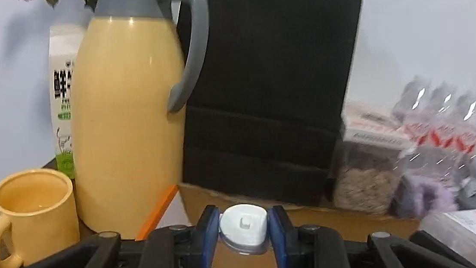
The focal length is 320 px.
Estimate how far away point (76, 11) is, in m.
0.530
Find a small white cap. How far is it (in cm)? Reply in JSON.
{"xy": [244, 228], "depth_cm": 13.3}
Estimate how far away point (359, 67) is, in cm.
53.4
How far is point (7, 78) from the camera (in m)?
0.584
